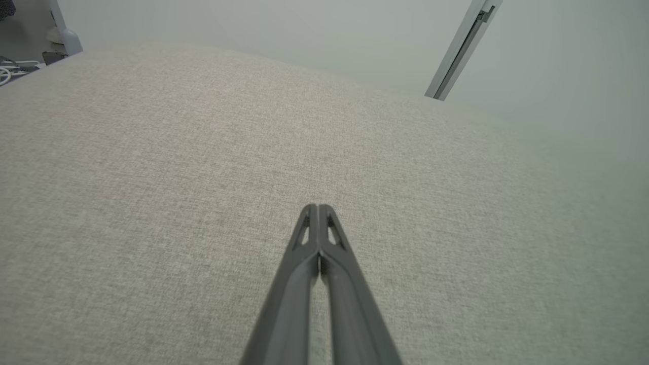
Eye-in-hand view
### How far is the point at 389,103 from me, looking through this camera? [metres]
0.336 metres

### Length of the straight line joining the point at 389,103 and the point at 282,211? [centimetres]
24.4 centimetres

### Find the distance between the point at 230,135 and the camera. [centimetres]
21.0 centimetres

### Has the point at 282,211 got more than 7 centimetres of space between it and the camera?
Yes

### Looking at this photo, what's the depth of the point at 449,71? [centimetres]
66.6 centimetres

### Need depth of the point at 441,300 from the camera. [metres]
0.150 metres

